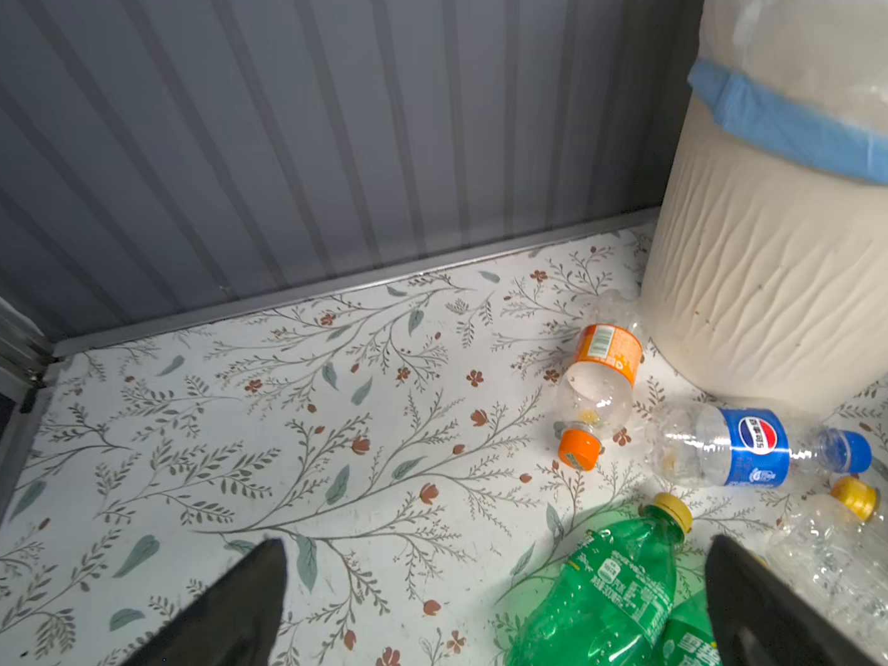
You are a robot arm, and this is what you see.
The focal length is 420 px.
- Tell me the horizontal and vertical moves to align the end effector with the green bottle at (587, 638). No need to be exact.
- Right 2 inches, then down 7 inches
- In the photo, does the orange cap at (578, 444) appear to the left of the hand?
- No
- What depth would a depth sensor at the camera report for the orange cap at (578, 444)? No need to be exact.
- ~13 inches
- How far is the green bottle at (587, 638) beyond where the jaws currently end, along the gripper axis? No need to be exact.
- ~3 inches
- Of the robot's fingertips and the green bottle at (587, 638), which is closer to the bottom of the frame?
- The green bottle at (587, 638)
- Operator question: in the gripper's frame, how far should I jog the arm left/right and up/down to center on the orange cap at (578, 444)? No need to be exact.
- Right 3 inches, then down 5 inches
